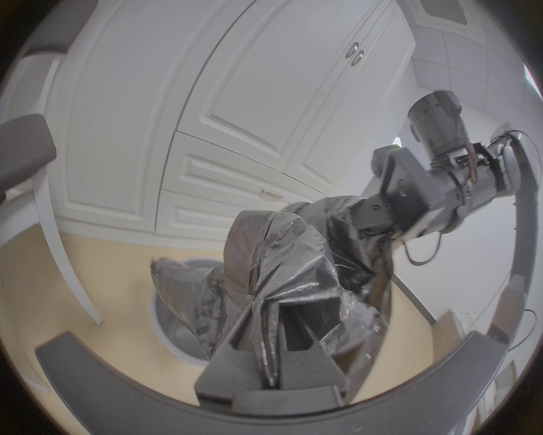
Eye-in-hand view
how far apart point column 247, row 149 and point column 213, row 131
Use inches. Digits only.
4.9

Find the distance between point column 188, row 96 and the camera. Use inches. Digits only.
11.0

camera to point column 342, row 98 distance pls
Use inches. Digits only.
18.4

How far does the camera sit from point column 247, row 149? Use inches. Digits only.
17.8

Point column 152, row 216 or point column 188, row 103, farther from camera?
point column 152, row 216

